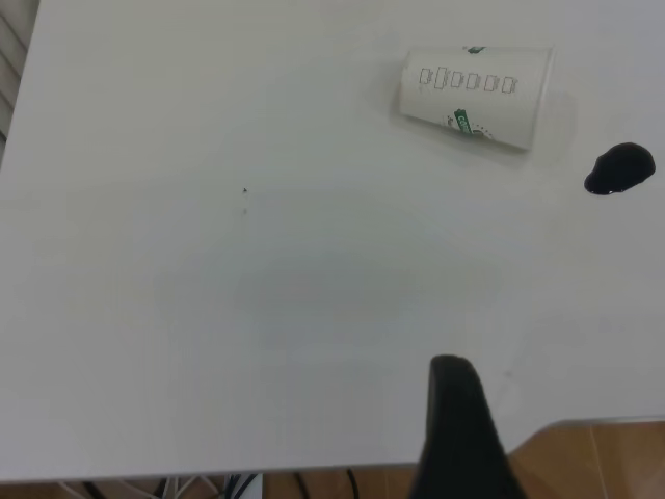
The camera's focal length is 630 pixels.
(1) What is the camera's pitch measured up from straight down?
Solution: roughly 27 deg
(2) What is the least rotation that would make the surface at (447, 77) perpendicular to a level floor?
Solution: roughly 38 deg
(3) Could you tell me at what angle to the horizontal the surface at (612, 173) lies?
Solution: roughly 1 deg
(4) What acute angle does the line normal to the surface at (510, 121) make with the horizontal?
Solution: roughly 7 deg
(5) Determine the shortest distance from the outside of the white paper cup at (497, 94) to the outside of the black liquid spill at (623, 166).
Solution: roughly 0.054 m
